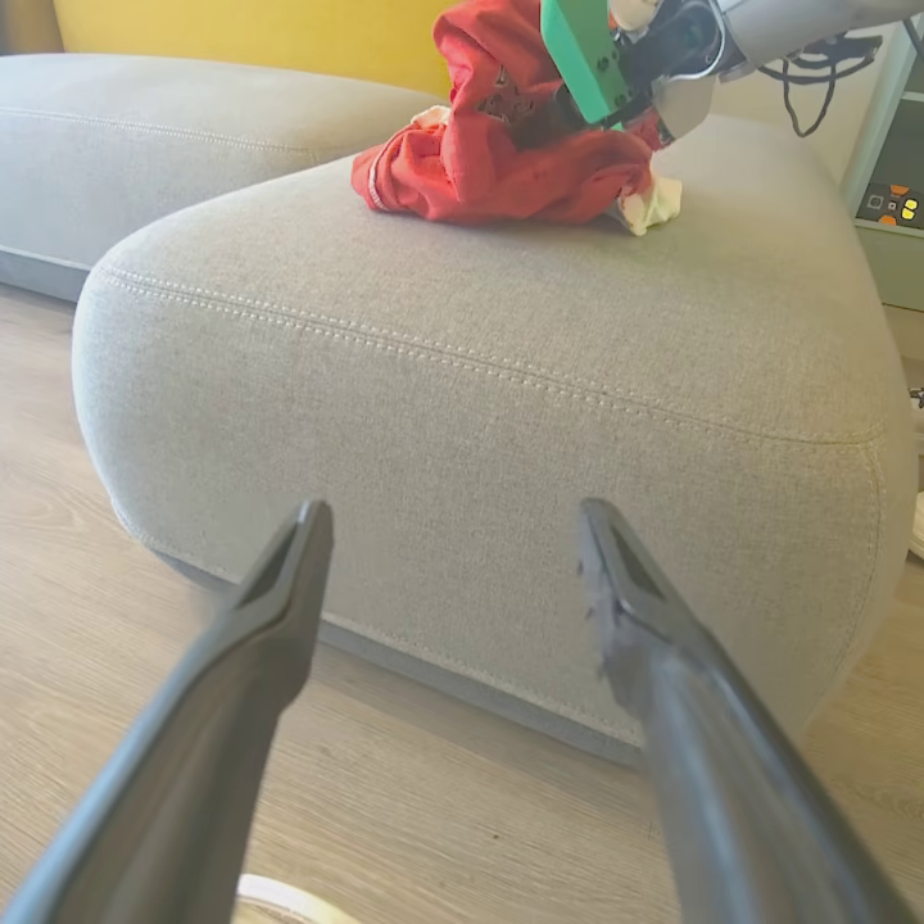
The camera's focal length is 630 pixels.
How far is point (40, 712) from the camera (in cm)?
50.9
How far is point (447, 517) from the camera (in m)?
0.363
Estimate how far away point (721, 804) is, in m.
0.061
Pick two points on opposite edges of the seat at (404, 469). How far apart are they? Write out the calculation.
Actual size ≈ 54.9 cm
Opposite edges: (113, 504), (911, 410)
Size in pixels = √((911 - 113)² + (504 - 410)²) = 804 px
